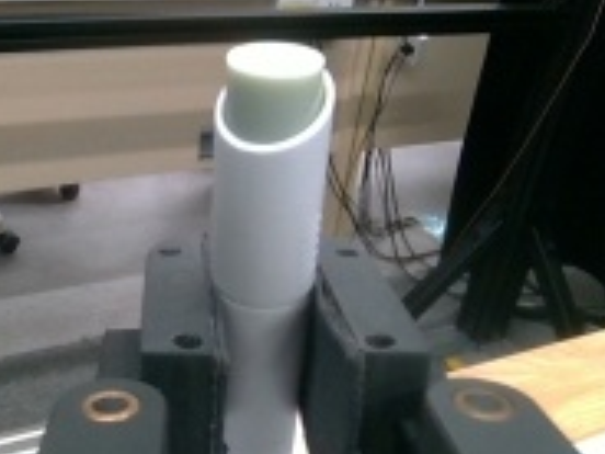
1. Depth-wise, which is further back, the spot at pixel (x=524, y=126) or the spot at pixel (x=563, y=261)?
The spot at pixel (x=563, y=261) is the more distant one.
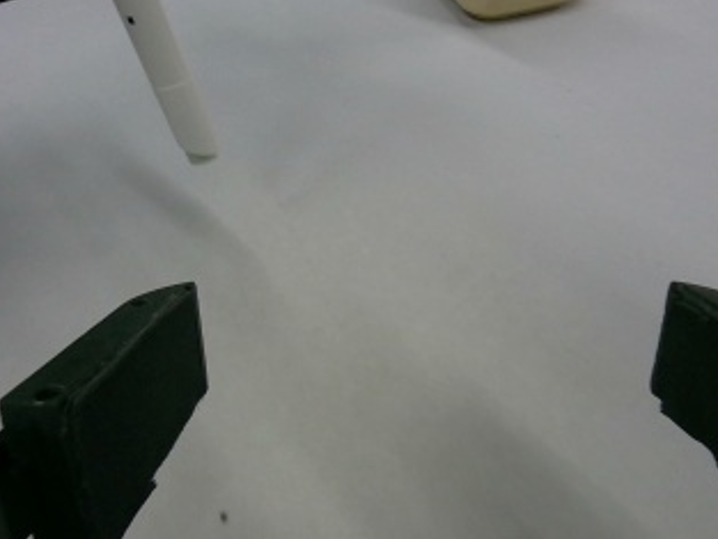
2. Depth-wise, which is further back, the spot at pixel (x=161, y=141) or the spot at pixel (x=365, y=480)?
The spot at pixel (x=161, y=141) is the more distant one.
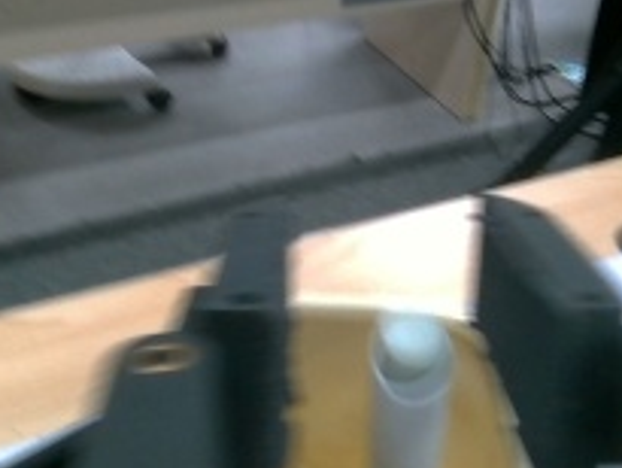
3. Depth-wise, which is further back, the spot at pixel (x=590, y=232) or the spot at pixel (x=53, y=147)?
The spot at pixel (x=53, y=147) is the more distant one.
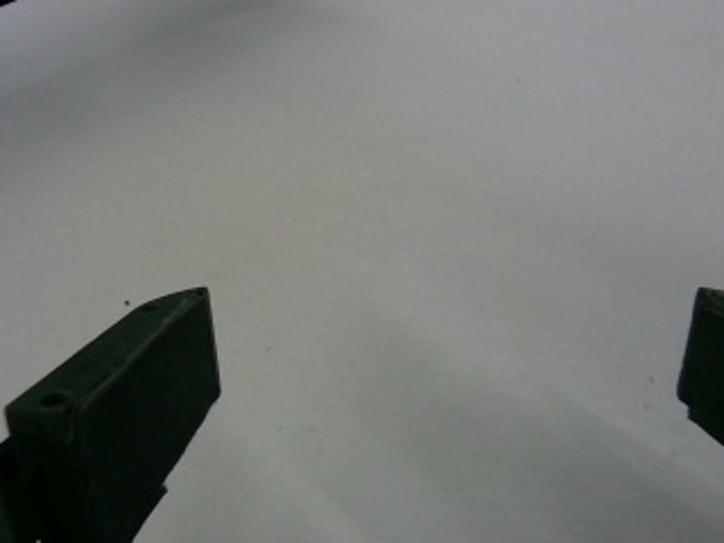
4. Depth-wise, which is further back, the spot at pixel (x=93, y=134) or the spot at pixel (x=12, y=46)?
The spot at pixel (x=12, y=46) is the more distant one.
